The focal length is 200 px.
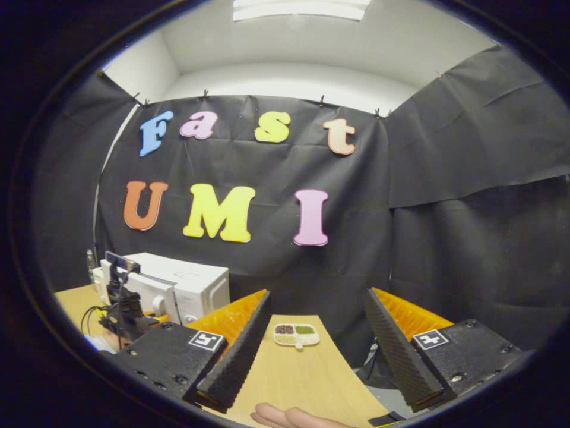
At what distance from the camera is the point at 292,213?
2.954ft

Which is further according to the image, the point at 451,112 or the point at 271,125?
the point at 271,125

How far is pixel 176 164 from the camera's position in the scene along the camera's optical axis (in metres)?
0.93

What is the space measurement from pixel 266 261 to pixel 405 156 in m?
0.90

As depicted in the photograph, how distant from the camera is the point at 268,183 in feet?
3.09

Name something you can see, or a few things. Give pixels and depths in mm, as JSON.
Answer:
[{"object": "dish", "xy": [296, 334], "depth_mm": 536}, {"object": "microwave", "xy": [196, 285], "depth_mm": 444}]

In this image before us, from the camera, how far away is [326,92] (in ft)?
3.70

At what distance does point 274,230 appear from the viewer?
88.9cm

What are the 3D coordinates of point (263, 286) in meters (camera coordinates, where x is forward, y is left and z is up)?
(0.837, 0.108, -0.383)

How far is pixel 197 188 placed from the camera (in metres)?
0.92

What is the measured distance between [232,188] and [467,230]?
3.383 feet

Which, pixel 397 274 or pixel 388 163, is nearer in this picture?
pixel 397 274

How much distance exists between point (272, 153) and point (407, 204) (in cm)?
73.1

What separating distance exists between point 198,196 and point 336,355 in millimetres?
975

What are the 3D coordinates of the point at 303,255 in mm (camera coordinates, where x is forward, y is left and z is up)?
(866, -82, -222)

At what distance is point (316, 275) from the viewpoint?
33.54 inches

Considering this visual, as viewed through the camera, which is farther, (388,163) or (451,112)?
(388,163)

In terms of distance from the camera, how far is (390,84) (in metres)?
1.32
